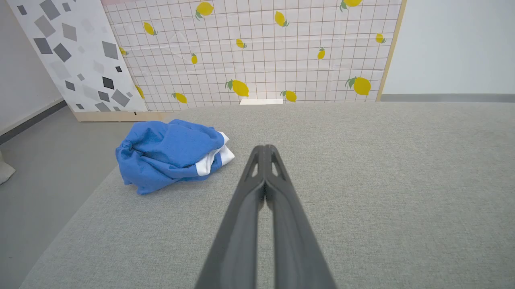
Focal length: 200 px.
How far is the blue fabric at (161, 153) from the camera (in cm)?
25.4
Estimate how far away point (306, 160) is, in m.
0.30
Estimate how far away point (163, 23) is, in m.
0.84
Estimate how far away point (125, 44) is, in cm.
91.1
